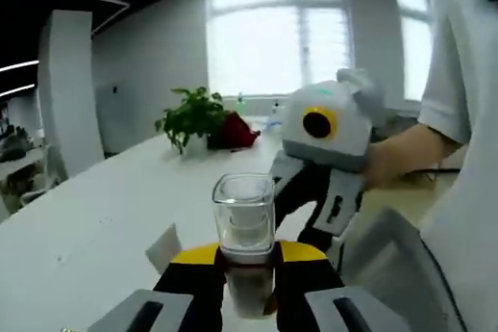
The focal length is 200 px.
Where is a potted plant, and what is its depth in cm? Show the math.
Location: (199, 117)
Endpoints: (172, 108), (215, 132)
Size in pixels = √((215 − 172)² + (132 − 108)²) = 49 px
True size ≈ 25.0 cm
Depth = focal length × true size / size in pixels = 200 × 25.0 / 49 = 102.0 cm
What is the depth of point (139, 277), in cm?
32.9
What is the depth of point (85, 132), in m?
2.205
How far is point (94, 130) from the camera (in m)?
2.374
